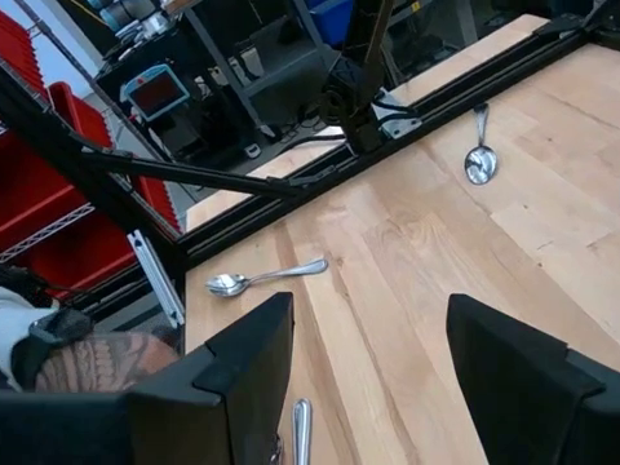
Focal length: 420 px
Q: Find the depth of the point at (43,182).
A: 153.4 centimeters
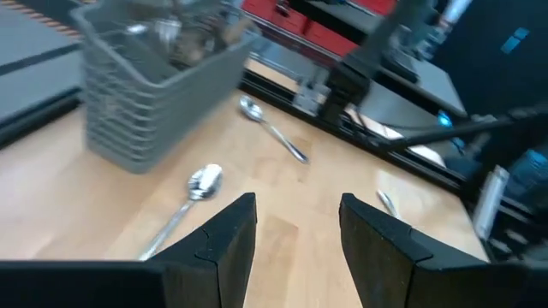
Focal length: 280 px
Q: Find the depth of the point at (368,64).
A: 53.1 centimeters
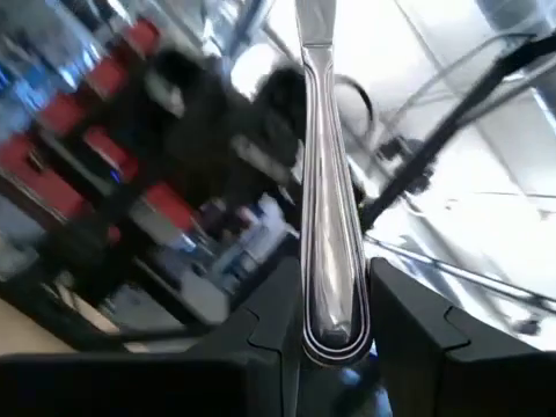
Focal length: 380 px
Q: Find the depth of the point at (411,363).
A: 6.8 centimeters
